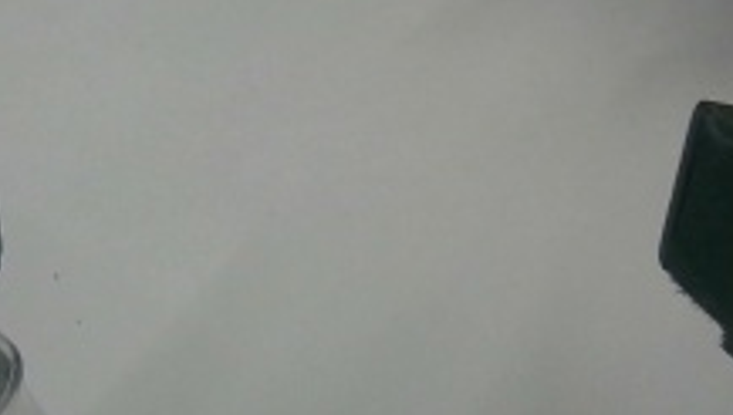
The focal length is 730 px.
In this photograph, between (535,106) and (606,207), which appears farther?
(535,106)

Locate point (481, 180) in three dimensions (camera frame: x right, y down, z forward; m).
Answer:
(0.034, -0.008, 0.225)

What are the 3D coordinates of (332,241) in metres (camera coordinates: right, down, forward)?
(-0.010, 0.010, 0.213)

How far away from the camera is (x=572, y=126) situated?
0.782ft

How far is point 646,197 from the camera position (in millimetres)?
214

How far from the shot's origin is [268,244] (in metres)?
0.215

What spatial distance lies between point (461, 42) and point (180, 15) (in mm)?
129

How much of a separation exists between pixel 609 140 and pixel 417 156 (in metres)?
0.058

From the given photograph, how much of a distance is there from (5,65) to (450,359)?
0.242 metres

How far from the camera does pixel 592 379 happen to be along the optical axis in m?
0.176

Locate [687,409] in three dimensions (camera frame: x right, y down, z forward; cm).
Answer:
(6.8, 4.3, 16.9)

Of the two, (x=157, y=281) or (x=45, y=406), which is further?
(x=157, y=281)

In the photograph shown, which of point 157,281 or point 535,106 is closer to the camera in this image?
point 157,281

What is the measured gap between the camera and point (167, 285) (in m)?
0.207

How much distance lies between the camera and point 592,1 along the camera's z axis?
11.33 inches

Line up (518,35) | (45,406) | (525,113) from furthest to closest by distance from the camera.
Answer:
1. (518,35)
2. (525,113)
3. (45,406)

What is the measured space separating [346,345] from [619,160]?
0.329 ft

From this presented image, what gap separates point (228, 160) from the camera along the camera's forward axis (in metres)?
0.244

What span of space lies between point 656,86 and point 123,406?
0.191 meters

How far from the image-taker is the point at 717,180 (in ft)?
0.287

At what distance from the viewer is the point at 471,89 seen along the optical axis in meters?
0.257

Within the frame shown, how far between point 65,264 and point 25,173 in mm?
54

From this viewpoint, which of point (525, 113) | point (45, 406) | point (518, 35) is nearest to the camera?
point (45, 406)
